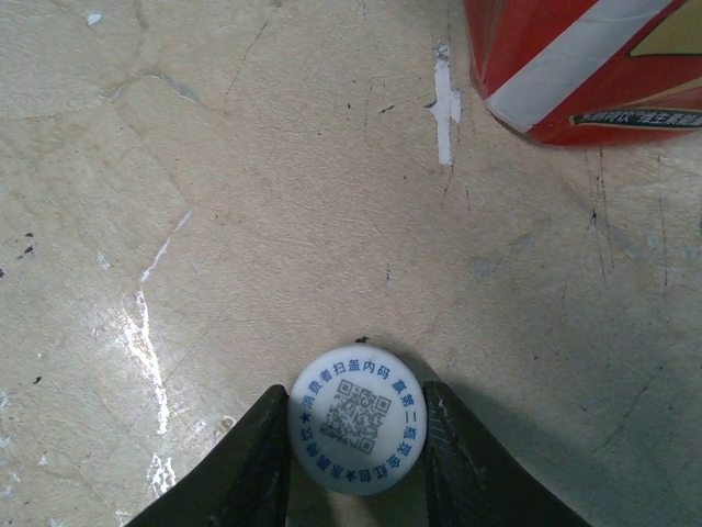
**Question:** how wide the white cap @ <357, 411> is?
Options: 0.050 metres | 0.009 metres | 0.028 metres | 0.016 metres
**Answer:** 0.028 metres

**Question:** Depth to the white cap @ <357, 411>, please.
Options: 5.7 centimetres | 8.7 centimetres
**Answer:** 8.7 centimetres

